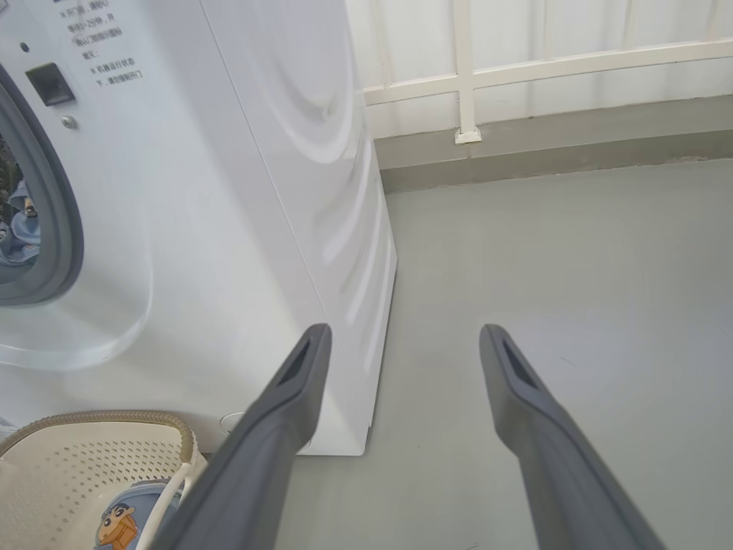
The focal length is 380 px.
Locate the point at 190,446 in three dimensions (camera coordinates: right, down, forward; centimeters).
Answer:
(-17.3, 16.9, 37.9)

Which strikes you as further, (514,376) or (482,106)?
(482,106)

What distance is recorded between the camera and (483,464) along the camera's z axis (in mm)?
424

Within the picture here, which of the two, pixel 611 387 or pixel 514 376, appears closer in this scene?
pixel 514 376

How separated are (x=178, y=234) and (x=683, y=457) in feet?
1.734

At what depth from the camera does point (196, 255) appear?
271mm

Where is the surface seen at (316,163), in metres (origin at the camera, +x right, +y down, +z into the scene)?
(-0.047, -0.107, 0.363)

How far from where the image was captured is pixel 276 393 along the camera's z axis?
3.09 inches

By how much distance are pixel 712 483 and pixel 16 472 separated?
773mm

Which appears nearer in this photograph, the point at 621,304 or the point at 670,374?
the point at 670,374

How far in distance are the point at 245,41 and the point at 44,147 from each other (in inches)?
6.00

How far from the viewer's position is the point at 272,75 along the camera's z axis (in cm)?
28.8

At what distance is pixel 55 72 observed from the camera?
0.219m

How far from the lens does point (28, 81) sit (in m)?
0.226

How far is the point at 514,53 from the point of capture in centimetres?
88.9

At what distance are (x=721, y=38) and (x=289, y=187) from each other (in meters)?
1.066

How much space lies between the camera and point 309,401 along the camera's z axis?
8.0cm

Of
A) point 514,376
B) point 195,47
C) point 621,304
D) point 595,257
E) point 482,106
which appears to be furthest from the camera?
point 482,106

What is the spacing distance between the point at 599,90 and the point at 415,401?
998 mm

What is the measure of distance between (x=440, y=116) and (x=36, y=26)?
95.3 centimetres

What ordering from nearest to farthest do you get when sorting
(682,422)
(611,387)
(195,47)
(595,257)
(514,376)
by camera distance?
(514,376) → (195,47) → (682,422) → (611,387) → (595,257)

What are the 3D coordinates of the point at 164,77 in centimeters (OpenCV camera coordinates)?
(-10.4, -10.2, 19.7)

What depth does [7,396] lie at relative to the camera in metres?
0.477
